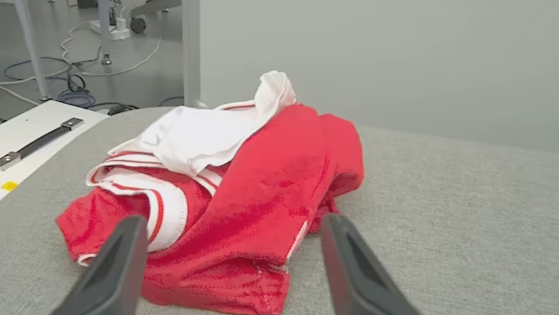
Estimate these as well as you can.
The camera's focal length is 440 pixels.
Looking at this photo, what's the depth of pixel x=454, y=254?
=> 30.3 cm
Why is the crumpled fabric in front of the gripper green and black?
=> The crumpled fabric is actually red and white, not green and black.
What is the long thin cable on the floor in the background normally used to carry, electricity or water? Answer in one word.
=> Electricity
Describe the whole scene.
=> A crumpled pile of fabric lies on a grey textured surface, with two dark gripper fingers at the bottom of the view. Behind it is a plain pale panel, and at the upper left there are cables on the floor. A white object with a dark handle sits at the left edge.
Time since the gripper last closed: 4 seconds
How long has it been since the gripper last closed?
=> It has been 4 seconds since the gripper last closed.
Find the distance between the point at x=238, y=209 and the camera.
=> 25.3 cm
